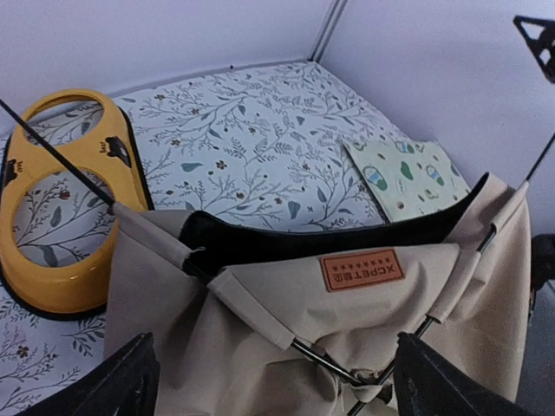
Give the depth of pixel column 341, row 281 relative to the camera. Round it.
Answer:
8 inches
Quick one: the label at column 362, row 269 or pixel column 139, row 27, which is farther out from the camera?
Answer:
Pixel column 139, row 27
How far is pixel column 75, row 296 to the label at column 362, row 269? Round it.
Answer:
11 inches
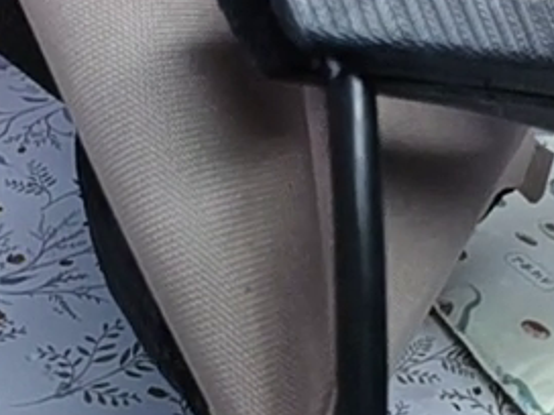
Give the depth of the black tent pole at column 355, row 263 relative to the camera. Round it.
Answer:
3 inches
Quick one: pixel column 487, row 249 or pixel column 396, row 27, which is farther out from the camera?
Answer:
Pixel column 487, row 249
How far is pixel column 129, row 3 to the black tent pole at column 355, row 263? Round it.
Answer:
2 inches
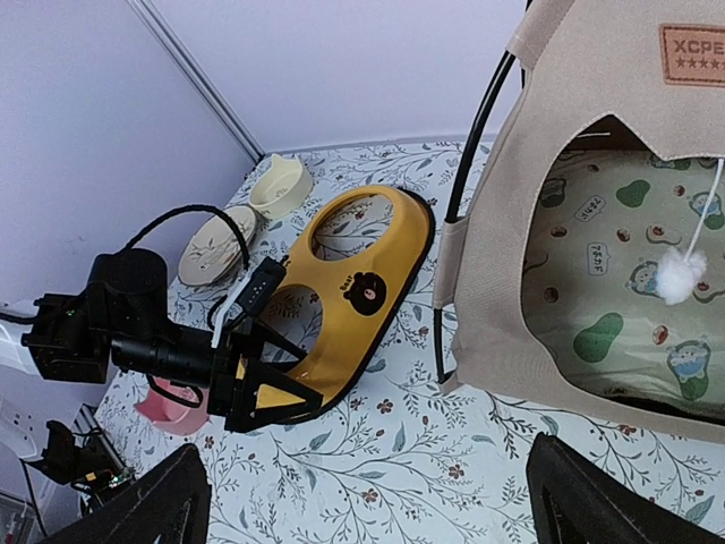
Give the depth of the hanging white pom-pom at column 677, row 275 relative to the camera. Round it.
Answer:
12 inches
Quick one: pixel column 167, row 117 or pixel column 624, row 367, which is farther out from the camera?
Answer:
Pixel column 167, row 117
How far is the hanging white pom-pom at column 677, row 275 to pixel column 167, row 117? Round it.
Answer:
37 inches
